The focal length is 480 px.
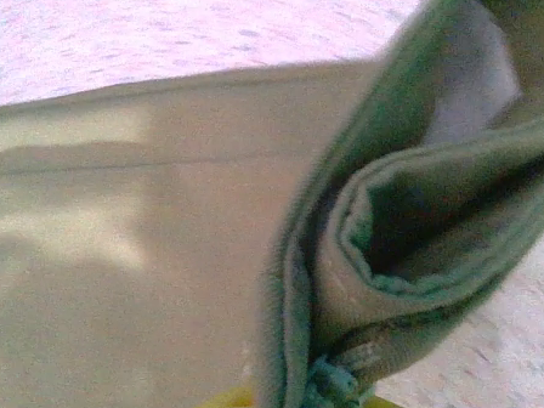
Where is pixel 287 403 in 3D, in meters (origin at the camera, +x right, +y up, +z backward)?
(0.002, -0.033, -0.076)

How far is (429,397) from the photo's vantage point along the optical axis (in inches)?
6.55

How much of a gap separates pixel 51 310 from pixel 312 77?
6.72 inches

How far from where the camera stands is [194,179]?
8.98 inches

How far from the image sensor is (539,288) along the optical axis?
0.163 m

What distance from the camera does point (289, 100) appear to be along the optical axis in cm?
22.1

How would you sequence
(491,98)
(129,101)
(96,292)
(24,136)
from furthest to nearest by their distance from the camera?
(24,136)
(129,101)
(96,292)
(491,98)

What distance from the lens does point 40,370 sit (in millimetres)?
230

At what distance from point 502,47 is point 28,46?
10.87 inches

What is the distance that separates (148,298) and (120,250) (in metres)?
0.029

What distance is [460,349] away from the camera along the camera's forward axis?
0.167 meters

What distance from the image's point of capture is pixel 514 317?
0.537ft

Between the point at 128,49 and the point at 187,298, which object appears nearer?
the point at 187,298

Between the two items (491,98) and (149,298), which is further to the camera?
(149,298)

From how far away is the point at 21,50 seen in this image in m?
0.299

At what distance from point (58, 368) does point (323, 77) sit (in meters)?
0.186

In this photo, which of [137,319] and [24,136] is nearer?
[137,319]

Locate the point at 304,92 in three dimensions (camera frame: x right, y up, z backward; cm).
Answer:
(1.5, 5.1, -22.0)

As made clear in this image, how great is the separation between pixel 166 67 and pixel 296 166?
0.314ft

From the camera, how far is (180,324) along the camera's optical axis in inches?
8.26

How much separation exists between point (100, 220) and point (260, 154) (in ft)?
0.294

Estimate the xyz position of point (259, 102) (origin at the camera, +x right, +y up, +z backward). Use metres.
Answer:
(-0.006, 0.047, -0.227)

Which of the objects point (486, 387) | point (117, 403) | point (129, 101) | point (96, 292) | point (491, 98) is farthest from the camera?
point (129, 101)
